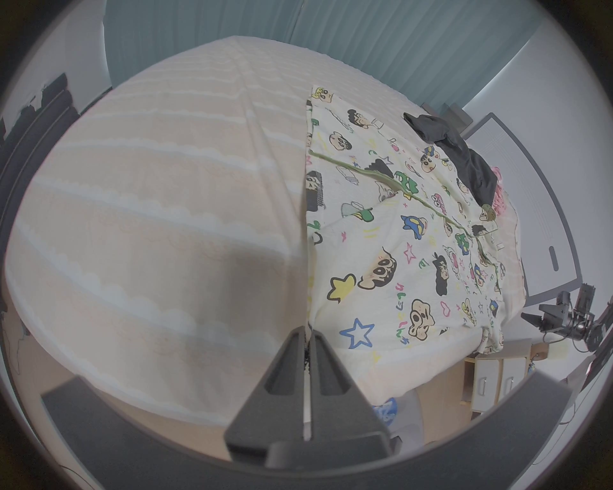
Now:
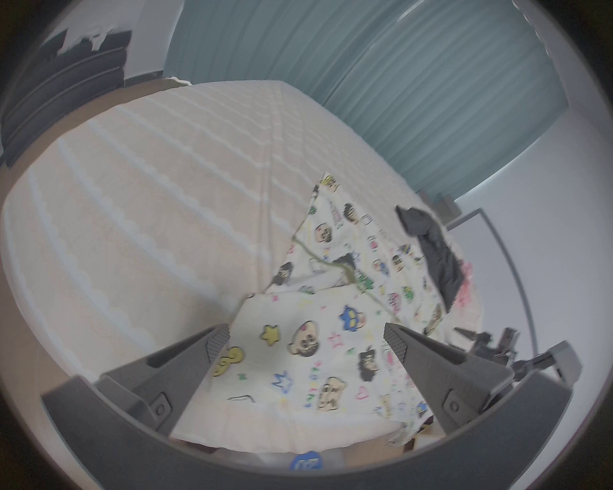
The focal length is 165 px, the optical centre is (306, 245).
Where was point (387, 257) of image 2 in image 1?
[414, 159]
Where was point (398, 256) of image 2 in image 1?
[426, 157]
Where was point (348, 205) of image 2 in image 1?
[351, 111]
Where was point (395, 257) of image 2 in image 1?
[423, 158]
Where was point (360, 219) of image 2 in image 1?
[371, 123]
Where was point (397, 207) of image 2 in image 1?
[406, 114]
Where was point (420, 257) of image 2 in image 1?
[447, 159]
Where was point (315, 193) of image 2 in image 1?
[309, 106]
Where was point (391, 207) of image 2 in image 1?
[399, 115]
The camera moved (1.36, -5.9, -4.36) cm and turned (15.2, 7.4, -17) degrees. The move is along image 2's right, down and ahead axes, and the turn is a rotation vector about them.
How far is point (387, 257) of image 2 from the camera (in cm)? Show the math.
Match in image 1: (414, 159)
Lens distortion: too large to triangulate
Depth by eye ≈ 39.5 cm
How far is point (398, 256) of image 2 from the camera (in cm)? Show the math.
Match in image 1: (426, 157)
Lens distortion: too large to triangulate
Depth by eye ≈ 40.6 cm
